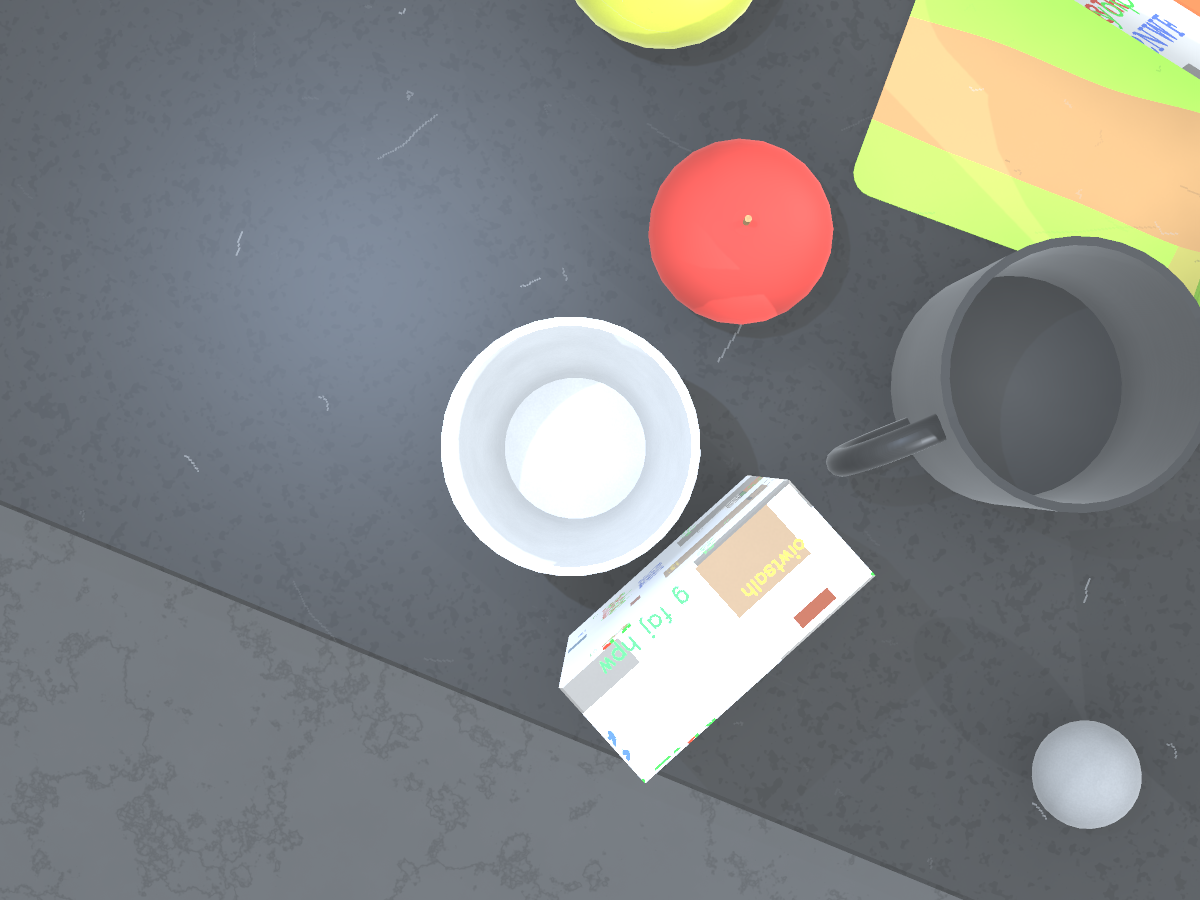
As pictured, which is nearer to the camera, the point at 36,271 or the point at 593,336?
the point at 593,336

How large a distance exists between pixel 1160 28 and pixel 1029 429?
0.511ft

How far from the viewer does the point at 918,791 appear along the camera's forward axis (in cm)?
76.7

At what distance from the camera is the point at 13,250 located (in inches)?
30.27

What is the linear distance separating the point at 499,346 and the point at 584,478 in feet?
0.386

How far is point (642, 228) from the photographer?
0.768 meters

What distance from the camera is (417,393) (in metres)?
0.768

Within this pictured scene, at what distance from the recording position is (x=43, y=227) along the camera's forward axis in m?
0.769

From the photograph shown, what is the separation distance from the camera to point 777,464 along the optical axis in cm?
76.8

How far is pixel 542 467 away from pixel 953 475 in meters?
0.156

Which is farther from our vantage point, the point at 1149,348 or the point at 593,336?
the point at 1149,348

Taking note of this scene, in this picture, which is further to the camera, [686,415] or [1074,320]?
[1074,320]

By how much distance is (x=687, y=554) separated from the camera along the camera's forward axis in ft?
2.141

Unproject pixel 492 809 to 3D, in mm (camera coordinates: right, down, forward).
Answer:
(-91, 303, 1695)

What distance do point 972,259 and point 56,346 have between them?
0.352 m

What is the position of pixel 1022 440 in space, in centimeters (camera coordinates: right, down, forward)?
(16.1, -0.4, 76.4)

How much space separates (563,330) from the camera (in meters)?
0.666
